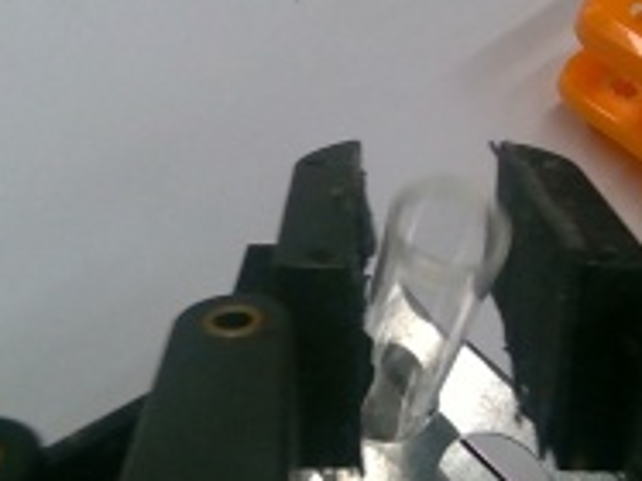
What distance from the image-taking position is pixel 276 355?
0.222 ft

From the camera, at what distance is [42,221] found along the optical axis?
224mm

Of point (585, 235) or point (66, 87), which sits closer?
point (585, 235)

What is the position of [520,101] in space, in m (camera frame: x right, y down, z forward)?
(0.073, -0.051, 0.268)

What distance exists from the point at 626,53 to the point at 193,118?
0.140 meters

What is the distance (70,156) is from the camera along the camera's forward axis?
0.239 meters

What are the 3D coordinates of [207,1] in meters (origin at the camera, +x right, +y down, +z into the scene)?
(-0.044, -0.093, 0.287)

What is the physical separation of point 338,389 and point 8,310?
15.3cm

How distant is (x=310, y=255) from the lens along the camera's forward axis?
0.257 feet

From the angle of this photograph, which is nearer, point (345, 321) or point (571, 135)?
point (345, 321)

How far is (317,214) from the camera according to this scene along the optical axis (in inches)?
3.35

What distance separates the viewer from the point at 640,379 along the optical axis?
72 mm

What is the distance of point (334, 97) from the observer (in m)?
0.262

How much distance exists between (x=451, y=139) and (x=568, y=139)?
0.042 m

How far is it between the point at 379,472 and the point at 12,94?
0.672 ft

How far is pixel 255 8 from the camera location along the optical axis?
0.286 m

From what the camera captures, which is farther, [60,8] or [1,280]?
[60,8]
